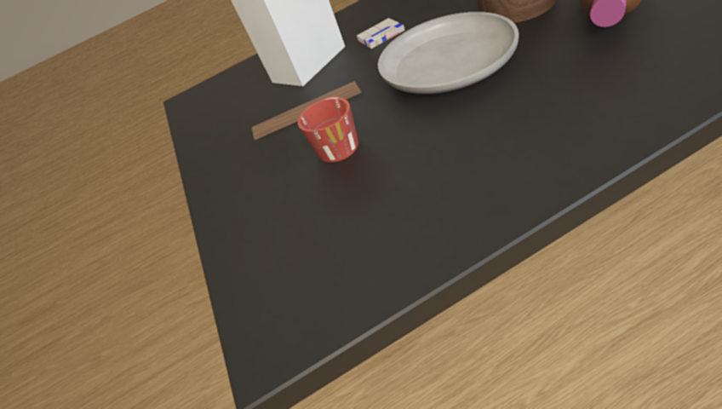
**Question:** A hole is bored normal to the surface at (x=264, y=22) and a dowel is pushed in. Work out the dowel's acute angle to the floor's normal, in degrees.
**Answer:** 90 deg.

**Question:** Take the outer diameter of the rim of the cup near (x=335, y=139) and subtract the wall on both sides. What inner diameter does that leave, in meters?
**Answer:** 0.050 meters.

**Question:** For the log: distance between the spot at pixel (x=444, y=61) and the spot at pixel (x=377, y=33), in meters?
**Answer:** 0.142 meters.

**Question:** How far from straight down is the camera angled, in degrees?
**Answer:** 48 deg.

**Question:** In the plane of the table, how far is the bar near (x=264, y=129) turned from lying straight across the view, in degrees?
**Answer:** 17 deg.

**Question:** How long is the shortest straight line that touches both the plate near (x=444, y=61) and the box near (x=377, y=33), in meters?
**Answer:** 0.050 meters.

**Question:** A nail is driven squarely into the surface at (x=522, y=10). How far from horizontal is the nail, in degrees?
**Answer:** 7 deg.

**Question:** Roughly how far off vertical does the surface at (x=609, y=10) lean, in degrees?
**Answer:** 0 deg.

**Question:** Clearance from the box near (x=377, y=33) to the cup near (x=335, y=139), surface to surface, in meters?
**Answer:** 0.184 meters.

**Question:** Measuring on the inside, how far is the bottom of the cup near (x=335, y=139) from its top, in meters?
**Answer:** 0.042 meters.

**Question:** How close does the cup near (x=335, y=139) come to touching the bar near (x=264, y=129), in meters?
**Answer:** 0.064 meters.

